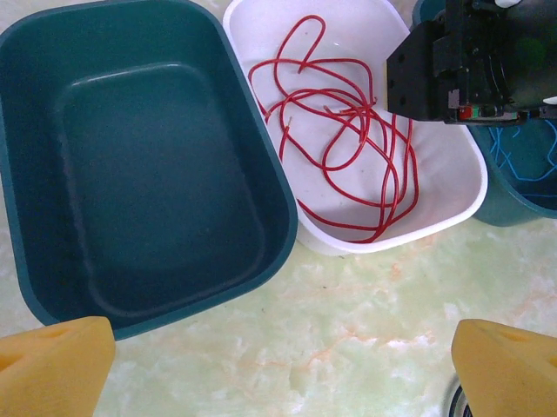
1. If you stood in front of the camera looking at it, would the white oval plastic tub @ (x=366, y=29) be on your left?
Yes.
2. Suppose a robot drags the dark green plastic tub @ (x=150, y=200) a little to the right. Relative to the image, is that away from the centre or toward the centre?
Toward the centre.
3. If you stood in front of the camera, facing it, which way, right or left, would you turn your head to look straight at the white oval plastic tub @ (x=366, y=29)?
Left.
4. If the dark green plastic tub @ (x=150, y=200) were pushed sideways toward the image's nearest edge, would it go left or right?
Left.
